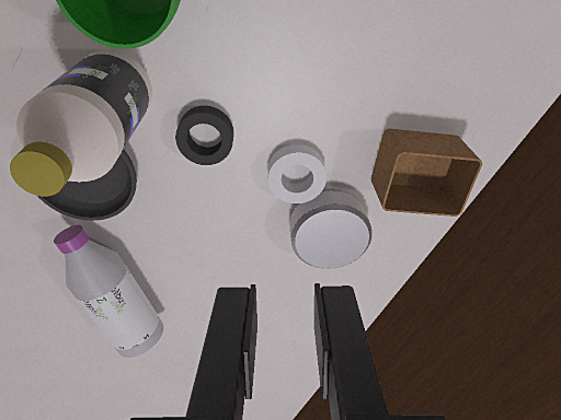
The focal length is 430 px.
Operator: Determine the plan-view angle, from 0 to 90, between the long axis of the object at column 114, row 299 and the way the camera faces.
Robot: 13°
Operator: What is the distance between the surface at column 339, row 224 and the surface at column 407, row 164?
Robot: 92 mm
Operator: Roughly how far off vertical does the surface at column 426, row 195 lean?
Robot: 0°
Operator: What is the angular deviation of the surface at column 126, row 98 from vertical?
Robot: 0°
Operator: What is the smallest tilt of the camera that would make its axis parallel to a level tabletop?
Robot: 56°
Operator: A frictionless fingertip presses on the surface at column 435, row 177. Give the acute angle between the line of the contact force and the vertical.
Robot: 0°
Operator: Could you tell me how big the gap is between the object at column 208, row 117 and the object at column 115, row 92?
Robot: 30 mm
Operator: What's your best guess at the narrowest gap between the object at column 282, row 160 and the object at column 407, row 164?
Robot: 50 mm
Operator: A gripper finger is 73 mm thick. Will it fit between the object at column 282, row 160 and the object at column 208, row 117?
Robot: nope
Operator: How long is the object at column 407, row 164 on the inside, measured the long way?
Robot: 75 mm
